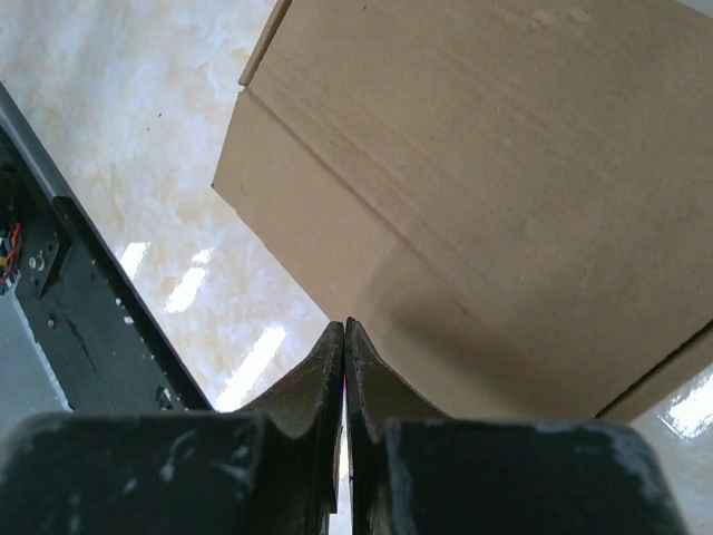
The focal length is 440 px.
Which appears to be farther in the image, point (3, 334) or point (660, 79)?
point (3, 334)

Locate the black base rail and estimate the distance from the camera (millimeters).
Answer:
(67,289), 362 millimeters

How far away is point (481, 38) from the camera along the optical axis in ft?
0.417

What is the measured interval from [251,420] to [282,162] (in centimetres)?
14.8

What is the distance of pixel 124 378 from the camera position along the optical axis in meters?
0.322

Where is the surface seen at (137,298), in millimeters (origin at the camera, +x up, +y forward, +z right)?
(-20, 320, -161)

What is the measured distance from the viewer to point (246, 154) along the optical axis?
0.592ft

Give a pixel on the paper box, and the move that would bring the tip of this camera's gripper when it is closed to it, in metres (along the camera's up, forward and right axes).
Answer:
(490, 190), offset (0.044, -0.021, 0.043)

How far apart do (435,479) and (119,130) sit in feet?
1.181

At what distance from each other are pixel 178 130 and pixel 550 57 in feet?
0.782

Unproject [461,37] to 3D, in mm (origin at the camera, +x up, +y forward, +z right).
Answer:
(70, 130, 32)

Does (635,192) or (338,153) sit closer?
(635,192)

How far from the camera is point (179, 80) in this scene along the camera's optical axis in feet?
0.920

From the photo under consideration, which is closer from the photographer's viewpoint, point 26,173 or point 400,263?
point 400,263

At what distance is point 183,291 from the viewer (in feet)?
0.943

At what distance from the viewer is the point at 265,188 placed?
6.92 inches

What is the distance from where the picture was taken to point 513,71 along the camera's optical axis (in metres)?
0.123

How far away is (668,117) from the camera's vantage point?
0.105 m

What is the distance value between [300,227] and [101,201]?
24.7cm
